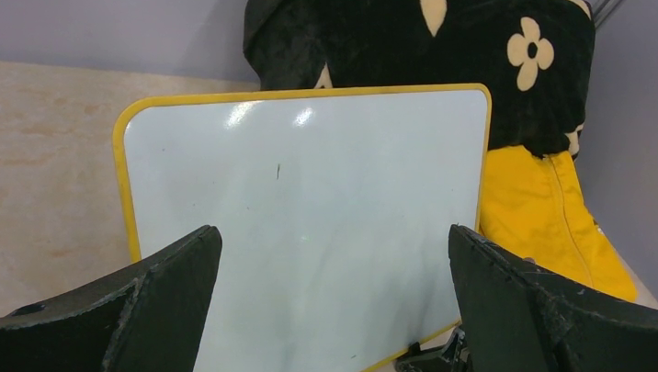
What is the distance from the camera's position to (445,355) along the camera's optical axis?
0.370 m

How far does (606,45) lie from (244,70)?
0.723 metres

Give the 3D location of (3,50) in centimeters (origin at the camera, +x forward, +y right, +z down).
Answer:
(53.7, -44.2, -18.5)

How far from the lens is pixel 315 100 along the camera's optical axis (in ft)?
0.955

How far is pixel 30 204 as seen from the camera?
1.400 feet

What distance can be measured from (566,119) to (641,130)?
214 millimetres

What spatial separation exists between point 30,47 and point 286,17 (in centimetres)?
36.2

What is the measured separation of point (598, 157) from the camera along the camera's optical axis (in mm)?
816

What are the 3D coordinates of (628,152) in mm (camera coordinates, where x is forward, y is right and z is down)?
(764, 587, -65)

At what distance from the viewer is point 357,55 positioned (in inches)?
18.45

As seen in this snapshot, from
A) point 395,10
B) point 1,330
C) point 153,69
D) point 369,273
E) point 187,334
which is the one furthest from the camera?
point 153,69

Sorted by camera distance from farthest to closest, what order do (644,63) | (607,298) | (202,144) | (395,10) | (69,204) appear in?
(644,63) > (395,10) > (69,204) > (202,144) > (607,298)

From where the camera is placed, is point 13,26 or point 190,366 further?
point 13,26

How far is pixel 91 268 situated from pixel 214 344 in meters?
0.197

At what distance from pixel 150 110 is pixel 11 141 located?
359mm

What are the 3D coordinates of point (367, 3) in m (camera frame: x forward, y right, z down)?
(0.472, 0.046, -0.219)

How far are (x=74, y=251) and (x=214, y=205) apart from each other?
0.242 m

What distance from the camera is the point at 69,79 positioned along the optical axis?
0.556 m

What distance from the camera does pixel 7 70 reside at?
532 mm

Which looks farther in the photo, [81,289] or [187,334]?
[187,334]

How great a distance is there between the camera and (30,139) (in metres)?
0.477

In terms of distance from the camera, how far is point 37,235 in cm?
40.7

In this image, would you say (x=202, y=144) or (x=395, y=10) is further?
(x=395, y=10)
